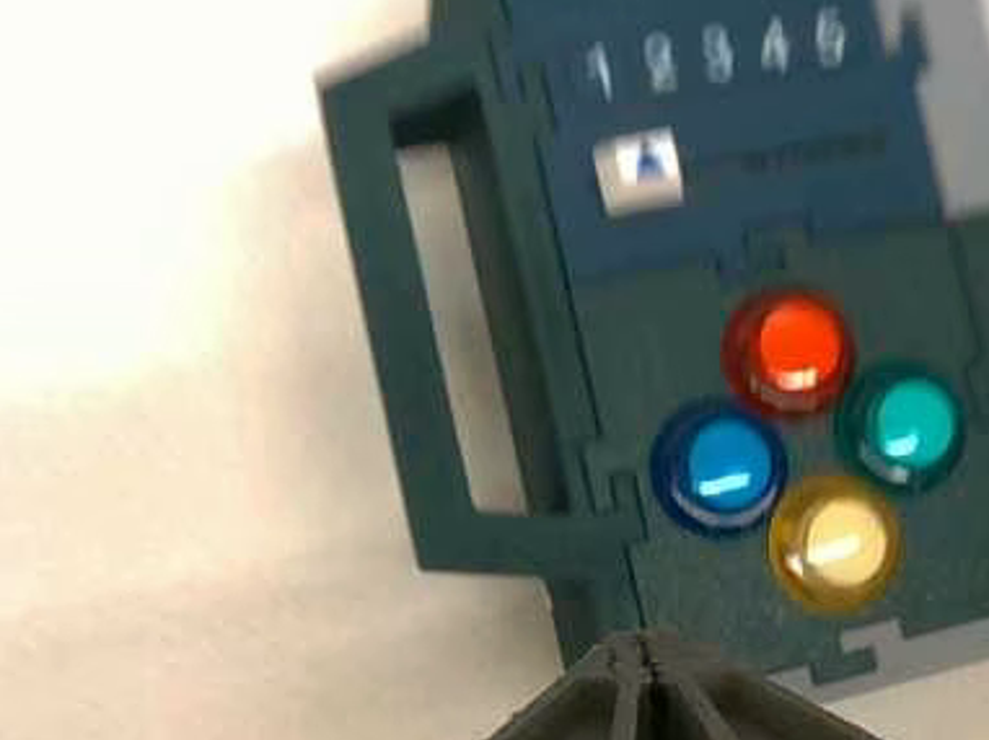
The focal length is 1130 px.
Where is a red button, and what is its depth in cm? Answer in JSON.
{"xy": [790, 345], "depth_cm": 26.6}
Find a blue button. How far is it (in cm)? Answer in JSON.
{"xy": [721, 467], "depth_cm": 26.1}
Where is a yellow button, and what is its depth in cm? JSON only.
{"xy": [832, 542], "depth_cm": 26.5}
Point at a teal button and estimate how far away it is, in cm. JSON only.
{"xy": [902, 425], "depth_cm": 26.9}
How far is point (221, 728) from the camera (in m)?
0.327
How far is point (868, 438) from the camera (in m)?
0.269
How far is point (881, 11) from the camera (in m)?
0.288
